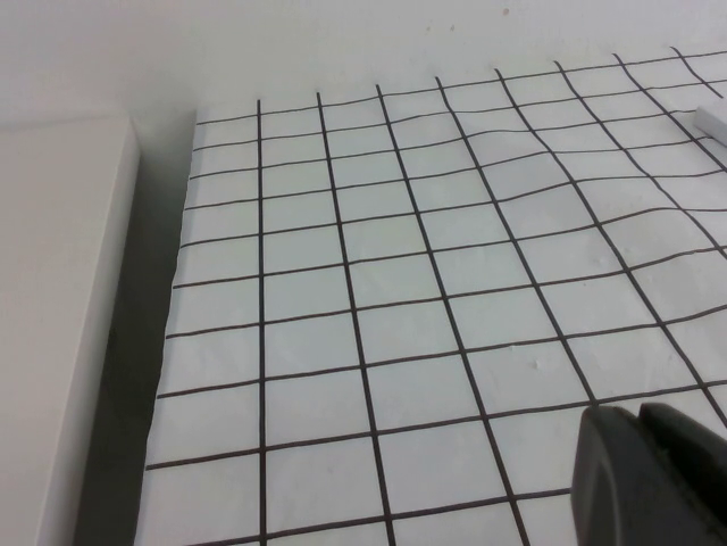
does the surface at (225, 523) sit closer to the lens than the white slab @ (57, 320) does yes
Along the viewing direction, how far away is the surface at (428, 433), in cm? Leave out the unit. 30.0
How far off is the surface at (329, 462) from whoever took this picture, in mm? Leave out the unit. 294
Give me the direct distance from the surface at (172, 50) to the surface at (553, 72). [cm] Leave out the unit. 31.3
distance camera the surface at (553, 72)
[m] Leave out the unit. 0.568
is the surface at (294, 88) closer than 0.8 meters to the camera yes
